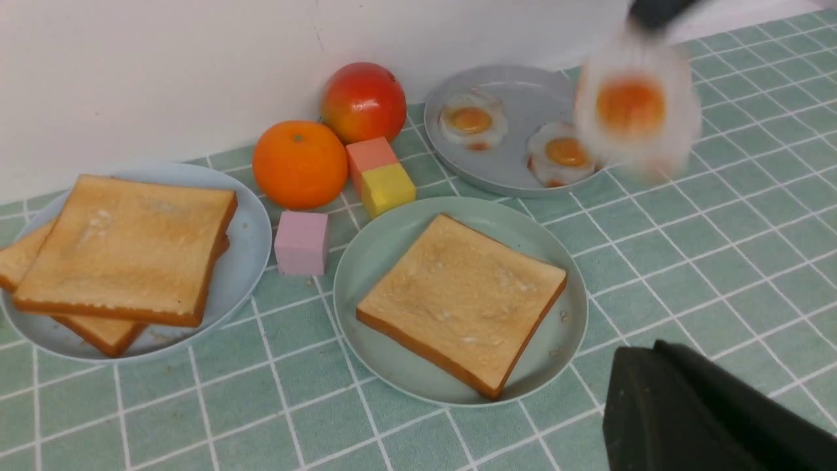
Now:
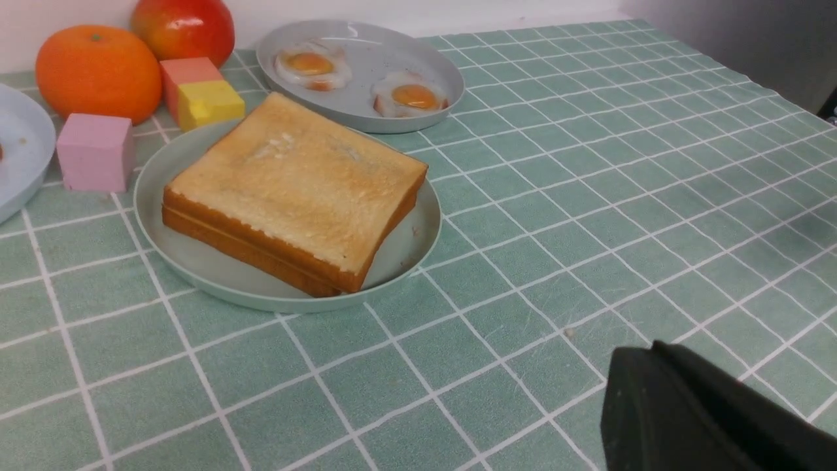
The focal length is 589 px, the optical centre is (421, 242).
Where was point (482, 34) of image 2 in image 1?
hidden
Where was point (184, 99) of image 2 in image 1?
[367, 187]
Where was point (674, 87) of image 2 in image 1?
out of view
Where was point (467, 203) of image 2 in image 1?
[613, 280]
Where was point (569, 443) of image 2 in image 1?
out of view
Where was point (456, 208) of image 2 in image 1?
[602, 286]
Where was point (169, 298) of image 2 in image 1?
[360, 384]
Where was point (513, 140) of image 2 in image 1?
[667, 196]
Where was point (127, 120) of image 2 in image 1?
[325, 216]
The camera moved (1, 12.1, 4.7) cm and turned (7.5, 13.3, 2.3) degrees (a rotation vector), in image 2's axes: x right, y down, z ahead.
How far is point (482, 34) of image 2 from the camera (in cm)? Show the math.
Same point in image 1: hidden, so can't triangulate
Depth by eye ≈ 74.8 cm
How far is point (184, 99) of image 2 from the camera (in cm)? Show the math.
Same point in image 1: (367, 187)
Lens distortion: small
With the camera's turn undone = (367, 187) rotated by (-7.5, -13.3, -2.3) degrees = (223, 269)
Disparity in y = 269 - 99 = 170 px
Pixels from centre = 269 - 242 = 27 px
Depth = (focal length * move down - pixels from centre * move ahead) / disparity = (589 * 12.1 - 27 * 4.7) / 170 = (7126.9 - 126.9) / 170 = 7000 / 170 = 41.2 cm
